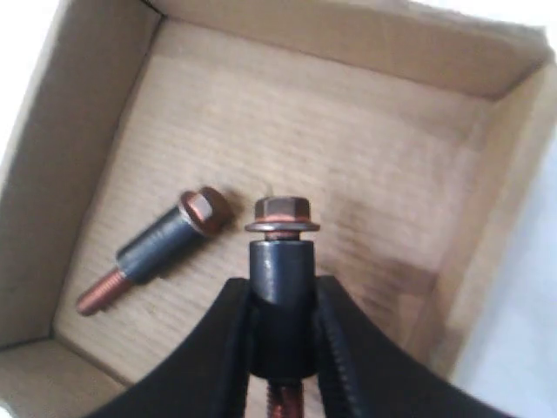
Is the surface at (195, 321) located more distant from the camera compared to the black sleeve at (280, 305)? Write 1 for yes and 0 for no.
1
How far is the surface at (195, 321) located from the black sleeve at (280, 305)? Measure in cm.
7.9 centimetres.
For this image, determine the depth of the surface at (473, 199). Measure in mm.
132 millimetres.
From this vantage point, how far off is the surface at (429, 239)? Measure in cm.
14.2 centimetres.
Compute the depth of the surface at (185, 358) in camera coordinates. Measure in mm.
77 millimetres.
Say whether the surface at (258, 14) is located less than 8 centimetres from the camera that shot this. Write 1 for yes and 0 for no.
0
